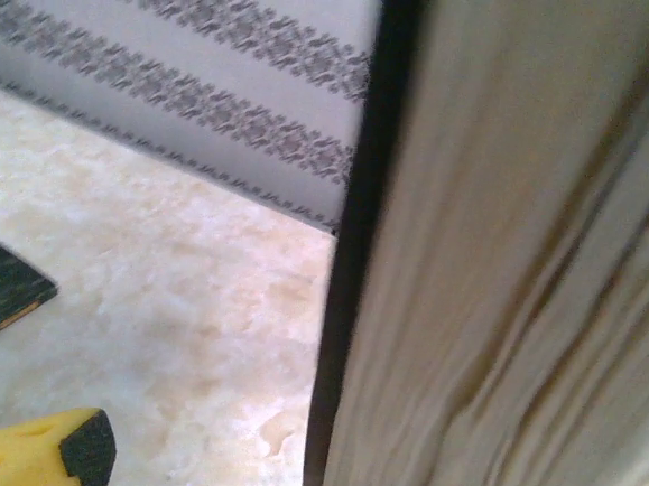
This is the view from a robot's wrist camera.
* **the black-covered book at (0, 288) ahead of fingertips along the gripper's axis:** 0.28 metres
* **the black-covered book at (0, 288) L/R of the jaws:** left
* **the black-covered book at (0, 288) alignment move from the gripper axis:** 0.28 metres to the left and 0.12 metres down
